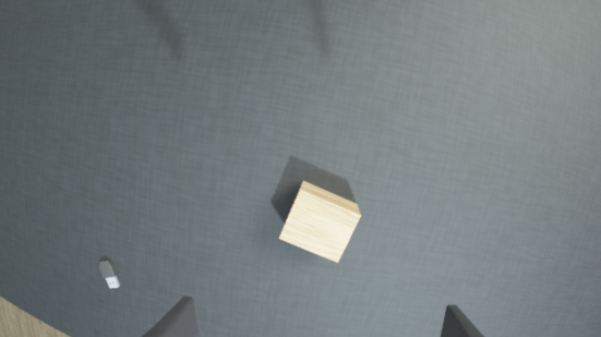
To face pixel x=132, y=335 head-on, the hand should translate 8 inches to the left and 6 inches down.
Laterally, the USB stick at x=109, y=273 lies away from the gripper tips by 8 inches to the left.
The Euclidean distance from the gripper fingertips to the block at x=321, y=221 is 5 inches.
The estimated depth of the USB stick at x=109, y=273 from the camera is 11 inches.
